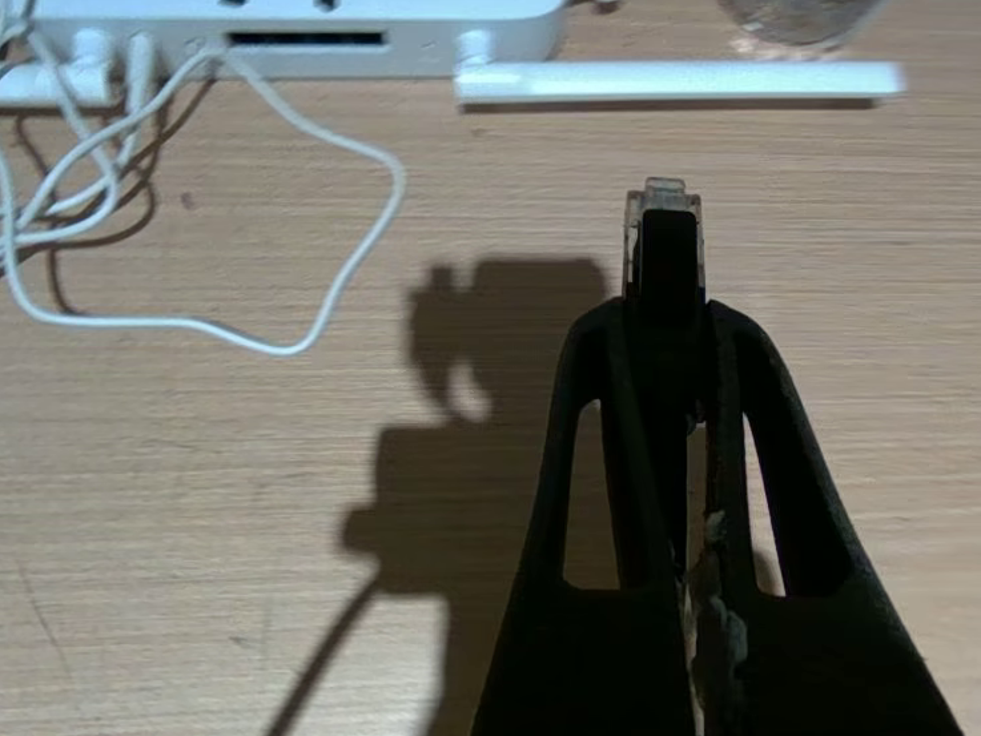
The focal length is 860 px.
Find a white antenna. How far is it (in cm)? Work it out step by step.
Pixel: (676, 80)
Edge pixels: (454, 84), (903, 78)
Span in the image = sqrt((903 - 454)**2 + (84 - 78)**2) = 449 px
True span ~ 17.5 cm
Distance from the camera = focal length * true span / span in the image = 860 * 17.5 / 449 = 33.5 cm
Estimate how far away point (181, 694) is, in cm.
26.7
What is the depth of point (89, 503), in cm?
28.4
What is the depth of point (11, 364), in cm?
29.7
